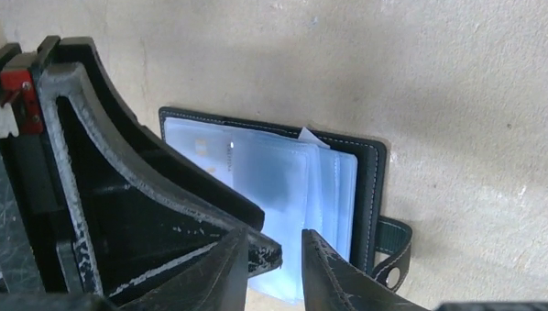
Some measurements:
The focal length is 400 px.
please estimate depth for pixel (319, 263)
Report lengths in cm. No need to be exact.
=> 10
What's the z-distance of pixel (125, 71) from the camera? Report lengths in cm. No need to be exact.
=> 29
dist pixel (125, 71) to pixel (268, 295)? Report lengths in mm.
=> 192
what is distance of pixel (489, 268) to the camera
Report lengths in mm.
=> 185
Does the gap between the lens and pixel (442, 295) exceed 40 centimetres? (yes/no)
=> No
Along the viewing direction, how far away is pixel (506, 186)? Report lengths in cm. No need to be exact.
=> 17
